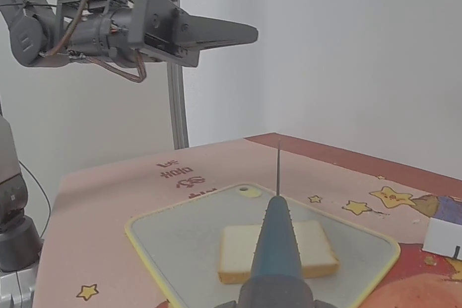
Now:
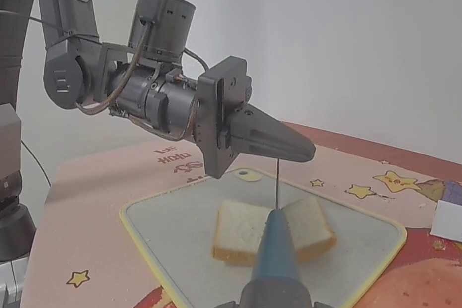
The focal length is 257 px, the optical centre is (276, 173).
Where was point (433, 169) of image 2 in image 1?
[428, 183]
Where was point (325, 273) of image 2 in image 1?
[321, 289]
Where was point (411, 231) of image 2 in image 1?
[404, 246]
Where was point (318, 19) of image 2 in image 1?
[317, 36]
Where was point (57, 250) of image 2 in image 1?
[66, 264]
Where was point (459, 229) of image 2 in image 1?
[450, 244]
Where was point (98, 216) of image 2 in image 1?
[103, 231]
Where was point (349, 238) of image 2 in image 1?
[344, 253]
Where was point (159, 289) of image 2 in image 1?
[165, 302]
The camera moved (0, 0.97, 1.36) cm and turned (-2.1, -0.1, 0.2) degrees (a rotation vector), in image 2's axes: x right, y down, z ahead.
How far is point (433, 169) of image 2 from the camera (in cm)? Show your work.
Match in image 1: (428, 183)
Lens distortion: too large to triangulate
Depth by eye ≈ 38.7 cm
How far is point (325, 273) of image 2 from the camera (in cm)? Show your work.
Match in image 1: (321, 289)
Lens distortion: too large to triangulate
Depth by eye ≈ 18.4 cm
